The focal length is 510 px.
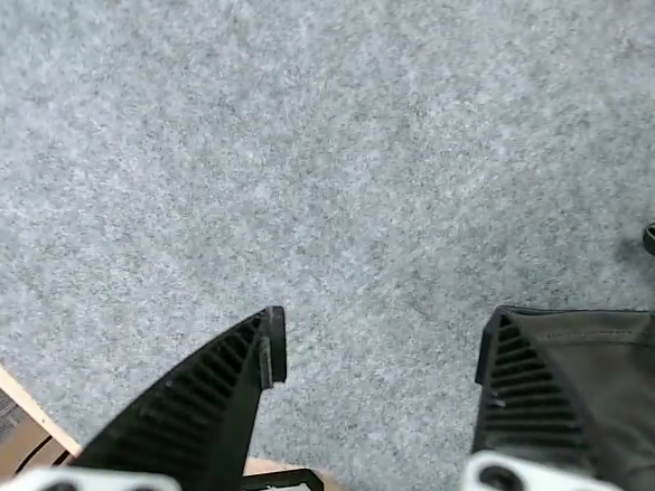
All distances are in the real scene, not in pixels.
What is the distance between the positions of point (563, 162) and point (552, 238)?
0.035 m

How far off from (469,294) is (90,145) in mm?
188

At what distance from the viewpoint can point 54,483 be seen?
71 mm

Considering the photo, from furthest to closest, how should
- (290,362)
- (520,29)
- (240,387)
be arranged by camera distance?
1. (290,362)
2. (520,29)
3. (240,387)

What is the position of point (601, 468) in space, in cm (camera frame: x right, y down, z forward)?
(4.2, 3.4, 8.0)

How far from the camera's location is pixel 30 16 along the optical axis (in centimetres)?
21.1

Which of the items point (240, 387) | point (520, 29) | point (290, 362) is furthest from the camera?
point (290, 362)

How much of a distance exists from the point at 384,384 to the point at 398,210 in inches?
3.46

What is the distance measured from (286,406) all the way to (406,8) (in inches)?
7.59

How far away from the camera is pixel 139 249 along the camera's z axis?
0.239 meters

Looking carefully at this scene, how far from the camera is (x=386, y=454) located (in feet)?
0.869

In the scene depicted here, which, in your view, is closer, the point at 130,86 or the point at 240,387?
the point at 240,387

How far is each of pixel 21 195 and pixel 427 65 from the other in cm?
19.2

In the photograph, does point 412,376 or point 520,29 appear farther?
point 412,376

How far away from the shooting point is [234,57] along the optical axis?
0.215 m

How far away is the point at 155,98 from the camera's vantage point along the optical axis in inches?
8.68

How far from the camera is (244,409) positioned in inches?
4.10

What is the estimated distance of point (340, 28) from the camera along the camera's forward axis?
213 mm

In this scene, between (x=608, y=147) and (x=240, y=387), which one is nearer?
(x=240, y=387)

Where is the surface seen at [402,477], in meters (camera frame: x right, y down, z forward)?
(0.039, 0.120, 0.269)

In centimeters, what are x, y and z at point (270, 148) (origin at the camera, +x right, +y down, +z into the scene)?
(-2.5, -4.3, 22.6)

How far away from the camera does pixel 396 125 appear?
0.223 meters
